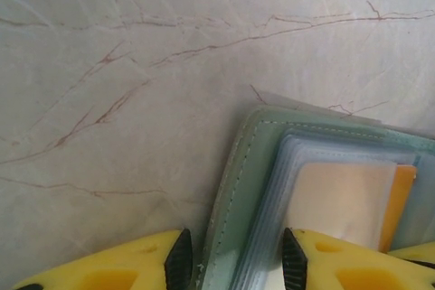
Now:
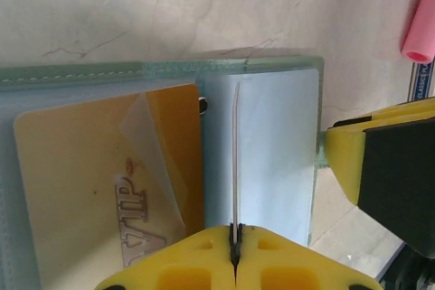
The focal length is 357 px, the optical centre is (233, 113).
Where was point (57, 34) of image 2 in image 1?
[343, 93]
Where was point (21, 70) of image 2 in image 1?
[311, 115]
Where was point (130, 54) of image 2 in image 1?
[378, 122]
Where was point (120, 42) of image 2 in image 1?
[376, 110]
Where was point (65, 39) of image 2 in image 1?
[346, 98]
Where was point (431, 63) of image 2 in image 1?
out of view
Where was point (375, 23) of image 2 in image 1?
out of view
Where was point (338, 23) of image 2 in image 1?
out of view
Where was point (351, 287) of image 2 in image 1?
on the gripper
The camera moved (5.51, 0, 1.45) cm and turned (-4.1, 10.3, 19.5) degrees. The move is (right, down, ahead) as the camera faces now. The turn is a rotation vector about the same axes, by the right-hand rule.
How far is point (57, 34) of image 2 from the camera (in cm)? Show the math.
Match in image 1: (343, 93)
Lens distortion: small
With the camera's turn undone = (343, 93) rotated by (4.1, -10.3, -19.5) degrees = (261, 45)
Disparity in x = 261 - 57 = 204 px
Pixels from centre = 261 - 233 = 28 px
Depth = (focal length * move right - pixels from centre * move ahead) / disparity = (357 * 5.51 - 28 * 1.45) / 204 = (1967.07 - 40.6) / 204 = 1926.47 / 204 = 9.4 cm
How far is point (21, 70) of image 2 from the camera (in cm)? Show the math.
Match in image 1: (311, 115)
Lens distortion: small
With the camera's turn undone = (311, 115) rotated by (4.1, -10.3, -19.5) degrees = (239, 75)
Disparity in x = 239 - 21 = 218 px
Pixels from centre = 239 - 233 = 6 px
Depth = (focal length * move right - pixels from centre * move ahead) / disparity = (357 * 5.51 - 6 * 1.45) / 218 = (1967.07 - 8.7) / 218 = 1958.37 / 218 = 9.0 cm
